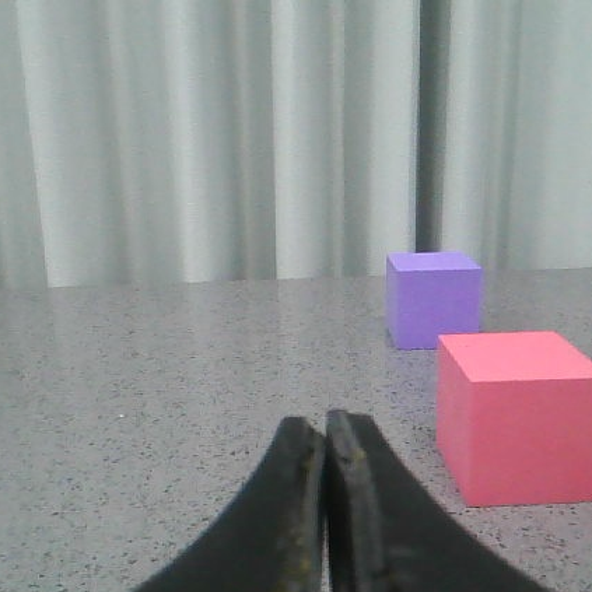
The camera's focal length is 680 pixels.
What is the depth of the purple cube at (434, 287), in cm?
53.7
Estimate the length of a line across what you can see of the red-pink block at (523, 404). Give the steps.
Physical size ≈ 8.3 cm
Opposite edges: (523, 332), (523, 503)
Size in pixels = 503 − 332 = 171 px
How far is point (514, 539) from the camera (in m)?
0.29
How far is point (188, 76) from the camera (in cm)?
66.0
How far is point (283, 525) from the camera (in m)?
0.08
